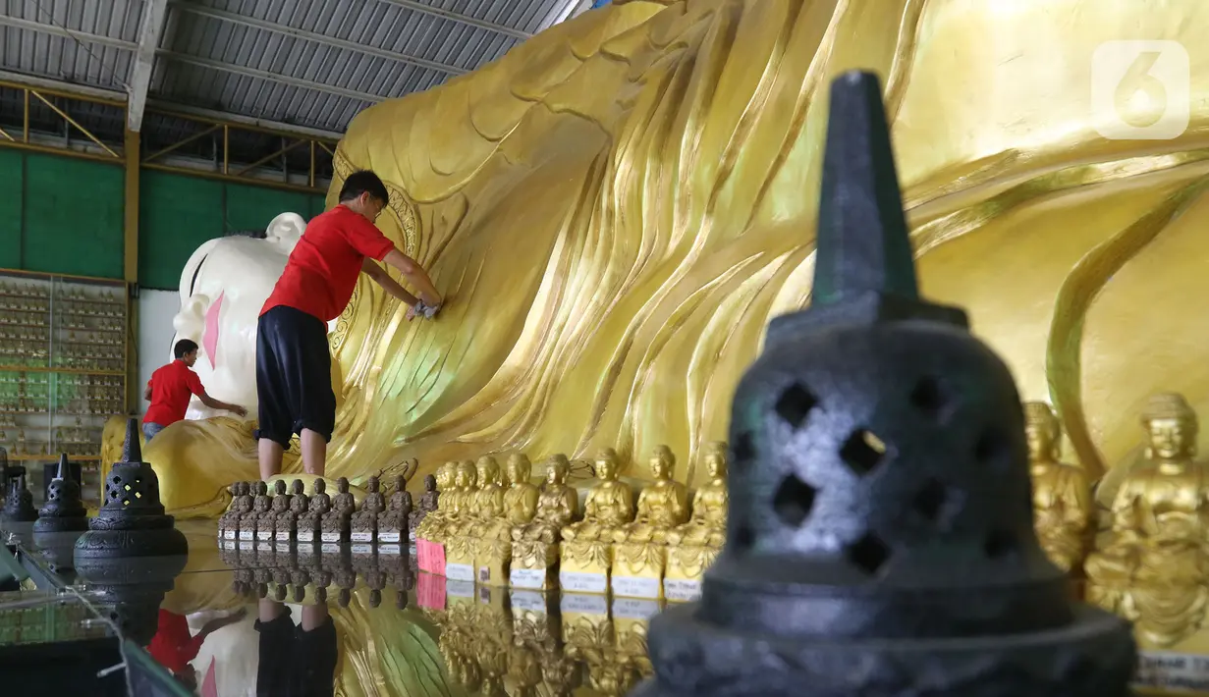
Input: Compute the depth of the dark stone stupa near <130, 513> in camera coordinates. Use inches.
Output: 173.9
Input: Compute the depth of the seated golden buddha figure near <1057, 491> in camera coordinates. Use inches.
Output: 105.9
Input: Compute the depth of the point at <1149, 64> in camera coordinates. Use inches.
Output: 127.7
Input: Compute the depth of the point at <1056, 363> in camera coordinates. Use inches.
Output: 120.4
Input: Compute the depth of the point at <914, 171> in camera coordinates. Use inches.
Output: 144.3
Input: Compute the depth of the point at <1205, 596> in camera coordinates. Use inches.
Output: 98.0
